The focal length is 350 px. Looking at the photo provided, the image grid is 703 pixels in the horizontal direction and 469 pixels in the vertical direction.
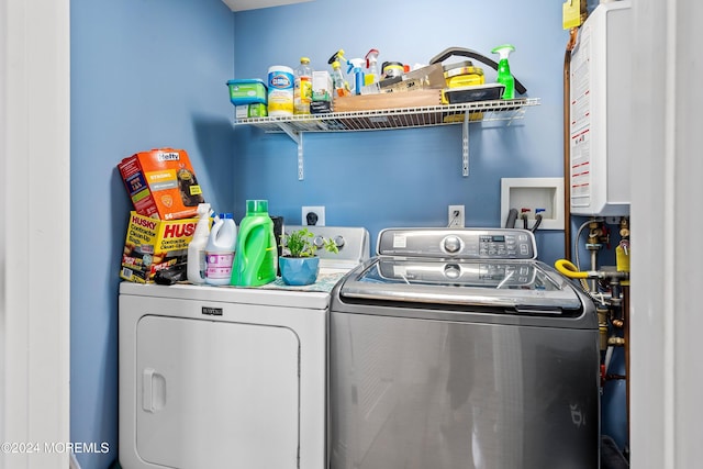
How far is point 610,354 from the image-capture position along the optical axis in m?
1.70

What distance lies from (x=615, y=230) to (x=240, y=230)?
1800mm

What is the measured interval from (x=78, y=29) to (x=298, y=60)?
3.79ft

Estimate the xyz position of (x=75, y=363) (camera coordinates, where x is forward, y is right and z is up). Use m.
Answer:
(1.26, -0.99, -0.46)

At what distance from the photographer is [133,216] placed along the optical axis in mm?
1412

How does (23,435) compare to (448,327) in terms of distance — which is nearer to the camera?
(23,435)

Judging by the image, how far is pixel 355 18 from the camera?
2043 mm

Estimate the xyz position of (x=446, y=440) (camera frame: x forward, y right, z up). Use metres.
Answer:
(1.09, 0.29, -0.64)

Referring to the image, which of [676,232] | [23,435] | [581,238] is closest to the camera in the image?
[676,232]

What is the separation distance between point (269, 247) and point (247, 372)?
1.55ft

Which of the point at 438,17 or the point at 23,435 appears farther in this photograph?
the point at 438,17

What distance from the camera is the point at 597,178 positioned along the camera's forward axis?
4.63 feet

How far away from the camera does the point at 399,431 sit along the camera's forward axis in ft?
3.67

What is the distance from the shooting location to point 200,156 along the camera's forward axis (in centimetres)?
194

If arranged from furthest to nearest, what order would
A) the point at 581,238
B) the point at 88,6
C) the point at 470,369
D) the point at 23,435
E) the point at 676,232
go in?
the point at 581,238 > the point at 88,6 > the point at 470,369 > the point at 23,435 > the point at 676,232

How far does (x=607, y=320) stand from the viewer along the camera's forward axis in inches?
65.5

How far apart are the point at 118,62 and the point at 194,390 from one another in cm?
133

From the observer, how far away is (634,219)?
0.43 m

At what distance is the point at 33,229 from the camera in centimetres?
56

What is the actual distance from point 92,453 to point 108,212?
3.00 feet

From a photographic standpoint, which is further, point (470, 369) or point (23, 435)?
point (470, 369)

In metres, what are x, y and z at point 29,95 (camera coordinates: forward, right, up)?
(0.54, -0.50, 0.22)

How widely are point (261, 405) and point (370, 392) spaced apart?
15.3 inches
